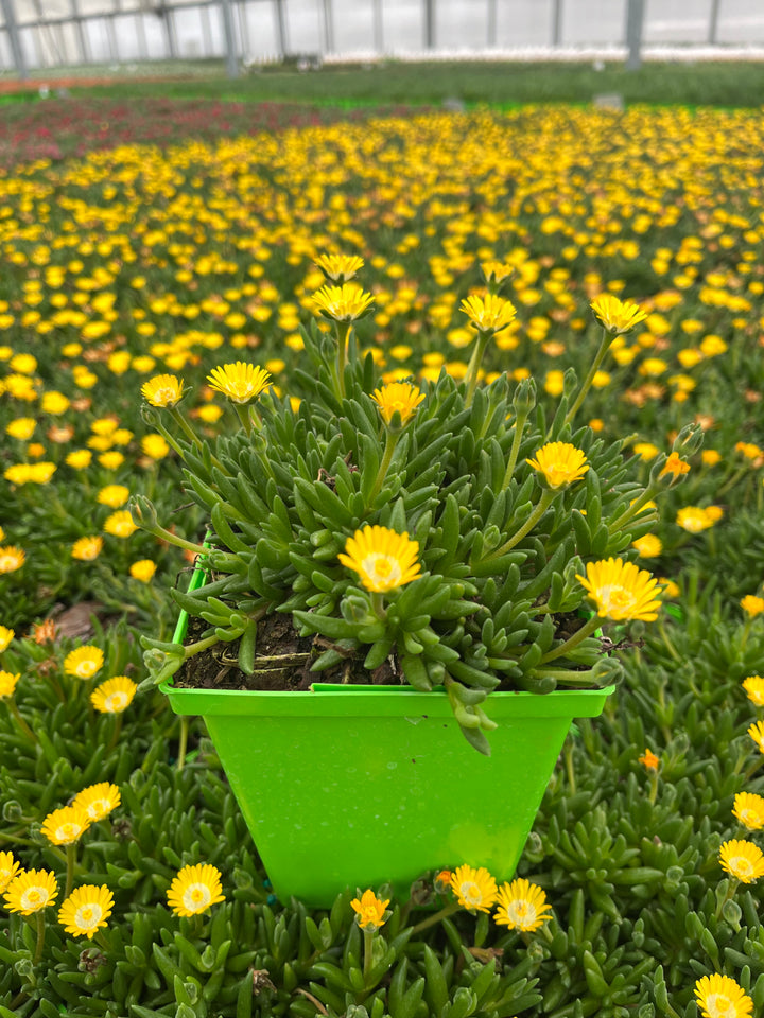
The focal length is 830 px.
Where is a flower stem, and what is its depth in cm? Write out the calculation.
Pixel: (590, 375)
Endpoints: (567, 423), (609, 333)
Apparent span = √((609 - 567)² + (423 - 333)²) = 99 px
True span ≈ 2.7 cm
Distance = focal length × true span / apparent span = 830 × 2.7 / 99 = 22.6 cm
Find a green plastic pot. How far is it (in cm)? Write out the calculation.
Pixel: (381, 780)
Endpoints: (228, 777), (547, 780)
Apparent span = √((547 - 228)² + (780 - 777)²) = 319 px
True span ≈ 8.7 cm
Distance = focal length × true span / apparent span = 830 × 8.7 / 319 = 22.6 cm
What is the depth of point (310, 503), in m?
0.220
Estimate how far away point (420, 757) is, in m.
0.220
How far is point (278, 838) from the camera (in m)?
0.244
